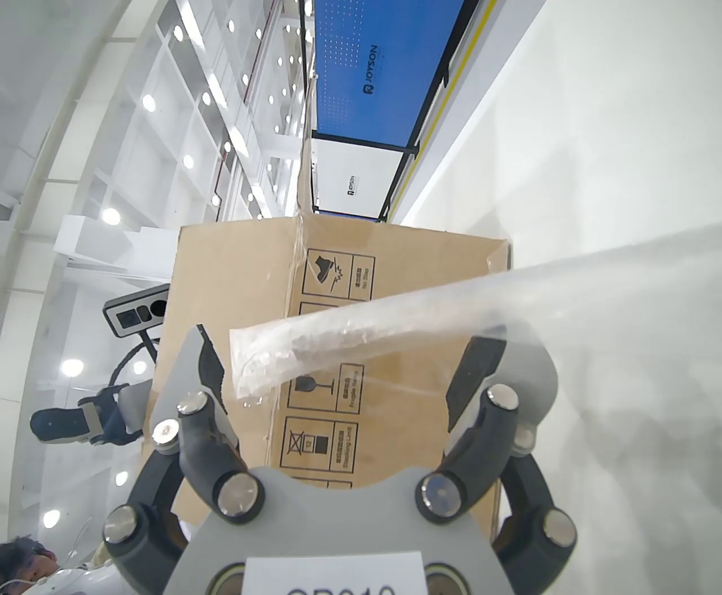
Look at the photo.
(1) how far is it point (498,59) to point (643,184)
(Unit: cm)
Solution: 190.0 centimeters
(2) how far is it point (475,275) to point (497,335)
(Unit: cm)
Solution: 12.3 centimeters
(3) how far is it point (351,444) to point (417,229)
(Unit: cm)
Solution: 15.4 centimeters
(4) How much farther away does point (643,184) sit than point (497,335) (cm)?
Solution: 2.7 centimeters
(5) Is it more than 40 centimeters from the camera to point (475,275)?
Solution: No
